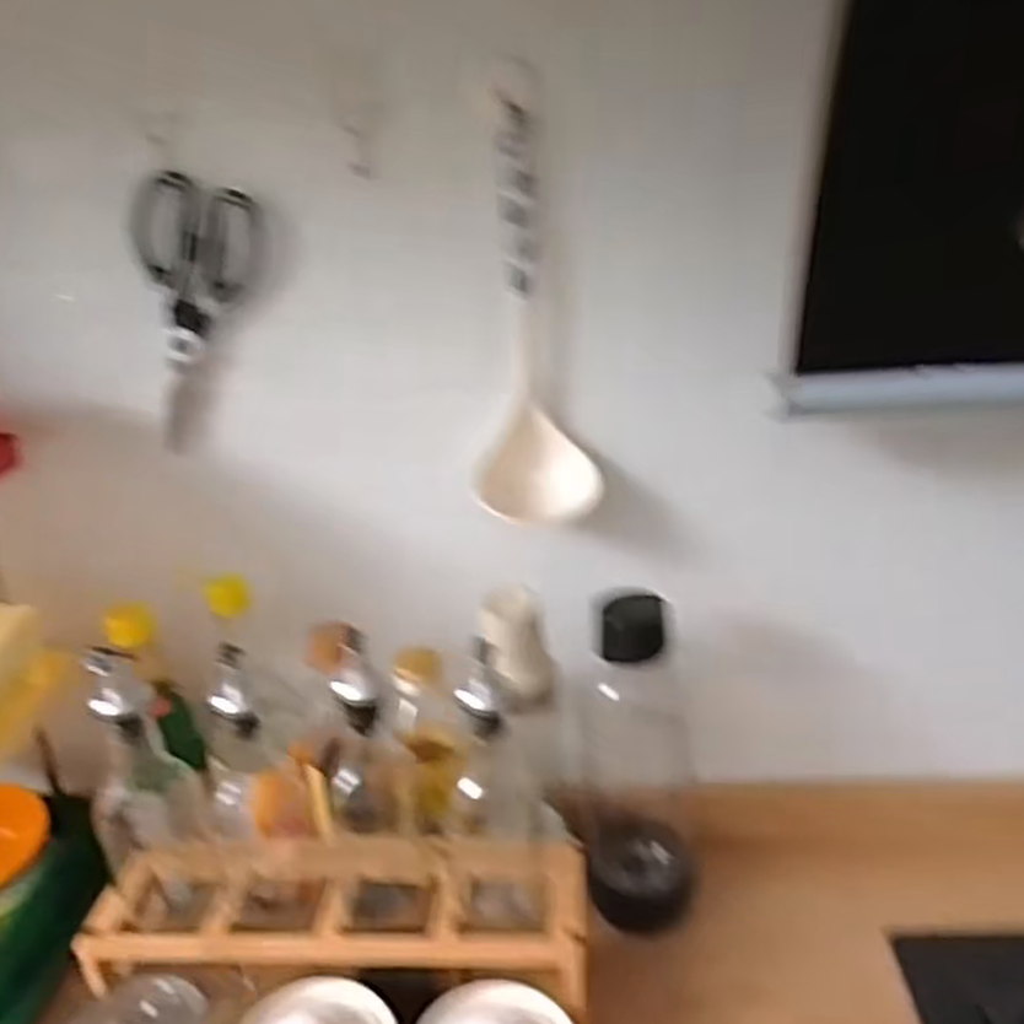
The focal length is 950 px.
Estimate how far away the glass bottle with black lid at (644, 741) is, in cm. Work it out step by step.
Endpoints: (629, 590), (644, 934)
Real span ≈ 25.1 cm
Span in pixels = √((644 - 629)² + (934 - 590)²) = 344 px
Distance from the camera = focal length × real span / span in pixels = 950 × 25.1 / 344 = 69.3 cm
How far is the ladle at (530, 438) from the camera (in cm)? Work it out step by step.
Endpoints: (524, 61), (524, 523)
Real span ≈ 31.3 cm
Span in pixels = 523 - 61 = 462 px
Distance from the camera = focal length × real span / span in pixels = 950 × 31.3 / 462 = 64.4 cm
